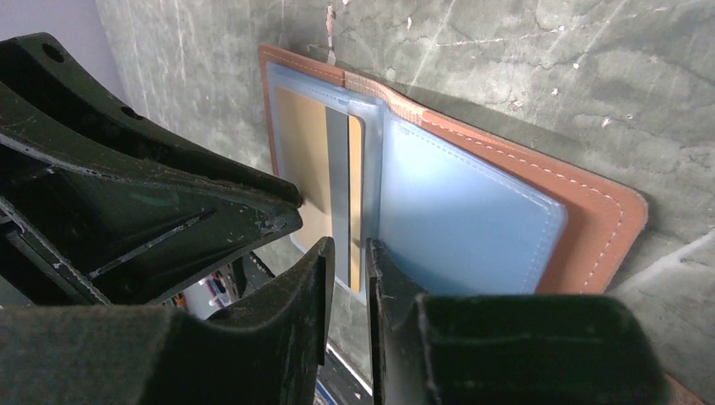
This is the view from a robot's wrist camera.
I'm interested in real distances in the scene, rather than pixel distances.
The distance from pixel (x=233, y=130) to pixel (x=141, y=76) is 24.6 cm.
Of pixel (x=138, y=173) and pixel (x=281, y=94), the one in front from the camera's view is pixel (x=138, y=173).
The camera sees pixel (x=141, y=76) at a depth of 40.7 cm.
In the comparison between pixel (x=187, y=229) and pixel (x=494, y=192), the closer to the camera is pixel (x=494, y=192).
In the comparison between pixel (x=18, y=170) and pixel (x=233, y=130), the closer to the camera is pixel (x=18, y=170).
